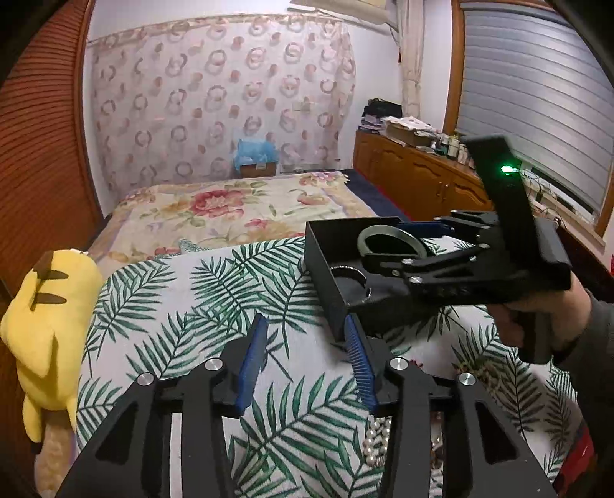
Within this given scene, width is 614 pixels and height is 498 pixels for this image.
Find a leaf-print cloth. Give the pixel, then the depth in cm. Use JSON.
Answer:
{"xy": [192, 307], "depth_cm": 22.9}

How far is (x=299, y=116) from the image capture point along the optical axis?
1.79 metres

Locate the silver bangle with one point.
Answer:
(347, 270)

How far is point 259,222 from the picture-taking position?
91.4cm

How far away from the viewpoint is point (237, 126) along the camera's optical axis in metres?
1.69

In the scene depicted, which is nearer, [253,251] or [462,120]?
[253,251]

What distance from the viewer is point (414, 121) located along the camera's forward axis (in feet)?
5.09

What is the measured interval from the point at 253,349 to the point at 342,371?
0.13m

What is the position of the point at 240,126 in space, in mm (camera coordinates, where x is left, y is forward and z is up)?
(557, 1694, 1127)

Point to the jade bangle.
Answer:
[392, 233]

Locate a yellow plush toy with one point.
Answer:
(50, 307)

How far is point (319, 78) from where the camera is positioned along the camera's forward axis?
1.60 metres

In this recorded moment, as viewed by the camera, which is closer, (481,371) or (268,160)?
(481,371)

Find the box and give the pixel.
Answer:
(326, 253)

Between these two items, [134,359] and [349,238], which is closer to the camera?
[134,359]

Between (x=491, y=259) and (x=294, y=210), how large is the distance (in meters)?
0.96

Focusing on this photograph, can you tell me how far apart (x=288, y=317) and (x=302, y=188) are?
43.30 inches

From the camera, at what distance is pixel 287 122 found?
5.902 feet

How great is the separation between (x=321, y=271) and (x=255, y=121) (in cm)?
195.8

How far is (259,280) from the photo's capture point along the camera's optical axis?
10.55 inches

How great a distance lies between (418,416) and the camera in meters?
0.05

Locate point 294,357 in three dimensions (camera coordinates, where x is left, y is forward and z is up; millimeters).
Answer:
(11, 198, -86)
